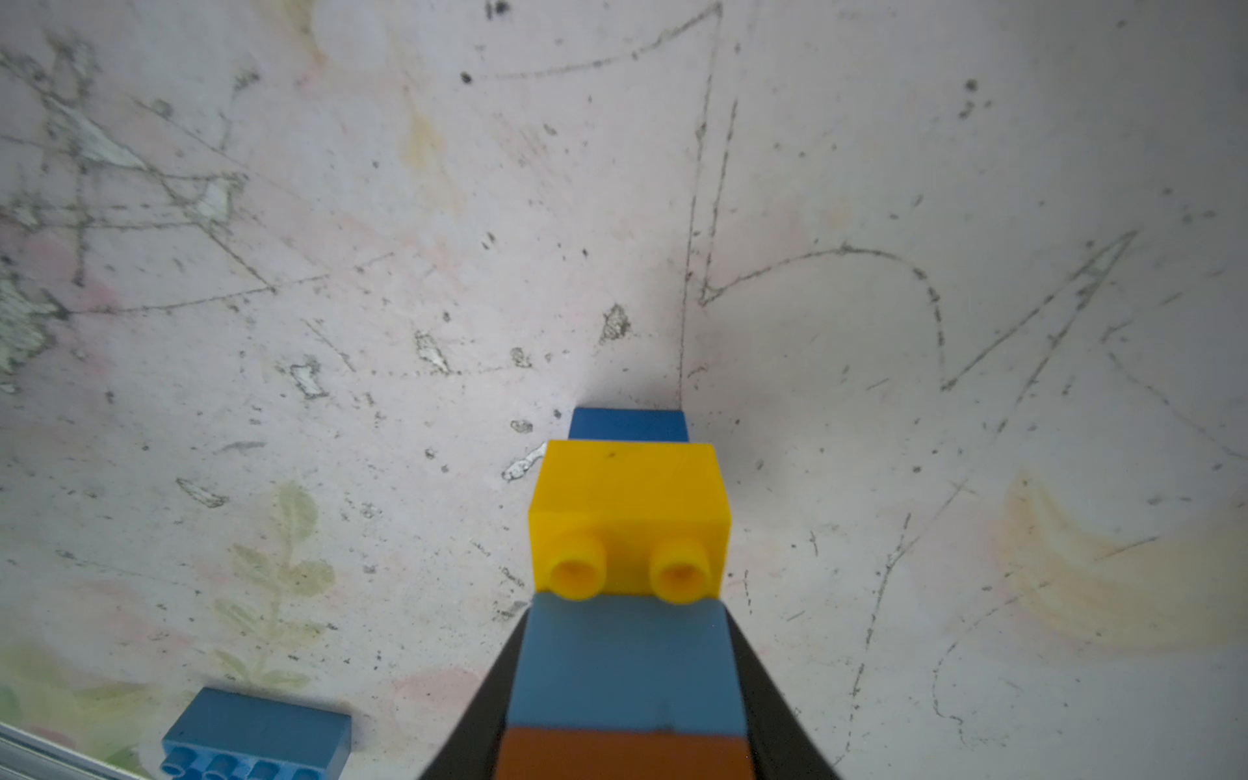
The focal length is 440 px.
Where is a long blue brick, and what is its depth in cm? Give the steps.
Pixel: (626, 662)
Opposite edges: (518, 658), (735, 668)
Apparent size = sqrt((735 - 518)**2 + (668 - 658)**2) = 217 px
Real size ~ 3.2 cm
Depth = focal length * real size / apparent size = 440 * 3.2 / 217 = 6.5 cm
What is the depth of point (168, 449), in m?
0.136
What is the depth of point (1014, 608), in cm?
15.7
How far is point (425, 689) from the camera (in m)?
0.187
